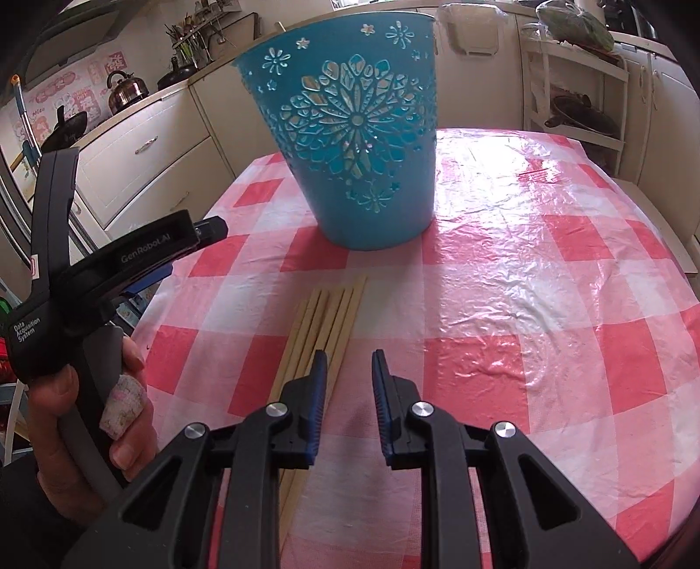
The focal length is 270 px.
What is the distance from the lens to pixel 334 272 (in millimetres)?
192

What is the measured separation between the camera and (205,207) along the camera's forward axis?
1.200 meters

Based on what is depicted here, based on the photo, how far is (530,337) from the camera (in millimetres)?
124

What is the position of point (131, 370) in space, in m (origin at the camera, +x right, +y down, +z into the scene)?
(-0.138, 0.049, 0.122)

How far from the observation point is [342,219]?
0.181 metres

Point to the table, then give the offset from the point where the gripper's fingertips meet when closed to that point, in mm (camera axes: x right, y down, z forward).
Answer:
(547, 272), offset (133, -51, 17)

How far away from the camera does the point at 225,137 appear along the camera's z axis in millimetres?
1135

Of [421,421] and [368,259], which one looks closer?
[421,421]

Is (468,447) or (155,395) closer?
(468,447)

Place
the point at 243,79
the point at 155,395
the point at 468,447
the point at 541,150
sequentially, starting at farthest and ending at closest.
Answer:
the point at 541,150 → the point at 155,395 → the point at 243,79 → the point at 468,447

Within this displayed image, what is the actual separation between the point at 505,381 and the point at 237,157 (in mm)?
1536

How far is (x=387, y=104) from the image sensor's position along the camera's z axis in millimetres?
112

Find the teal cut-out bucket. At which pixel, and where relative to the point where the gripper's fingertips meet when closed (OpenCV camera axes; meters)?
(355, 131), offset (0.001, -0.122, -0.005)

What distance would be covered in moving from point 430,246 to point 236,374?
0.522 ft

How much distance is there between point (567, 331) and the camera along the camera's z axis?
11.7 centimetres

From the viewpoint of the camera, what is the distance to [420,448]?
0.217 feet

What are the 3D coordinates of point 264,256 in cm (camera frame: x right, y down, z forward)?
(-7.5, -3.2, 22.4)

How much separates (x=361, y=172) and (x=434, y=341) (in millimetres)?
105

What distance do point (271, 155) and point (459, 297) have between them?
384 mm
